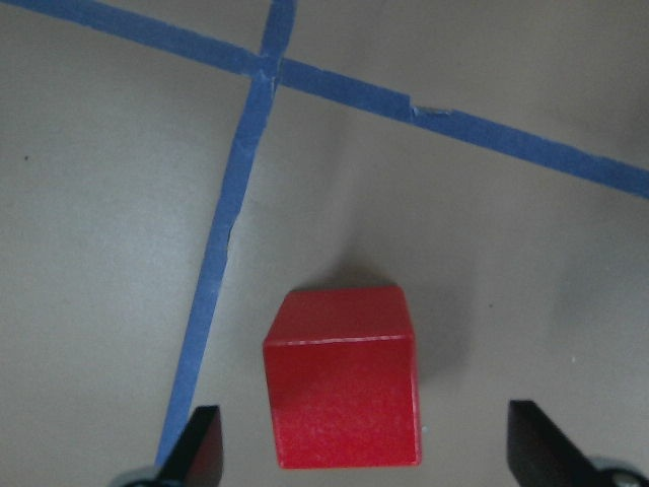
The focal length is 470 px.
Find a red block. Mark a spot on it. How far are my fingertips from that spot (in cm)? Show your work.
Where the fingertips would meet: pixel (361, 414), depth ≈ 16.0 cm
Red block: pixel (339, 345), depth ≈ 14.9 cm
Forward = object depth - fingertip depth = 14.9 - 16.0 = -1.1 cm
Right of the fingertips ≈ -0.8 cm
Down from the fingertips ≈ -2.6 cm
Straight-line distance = √(forward² + right² + down²) = √((-1.1)² + (-0.8)² + (-2.6)²) = 2.9 cm
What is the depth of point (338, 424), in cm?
15.5
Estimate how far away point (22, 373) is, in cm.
21.3
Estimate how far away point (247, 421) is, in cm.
21.2
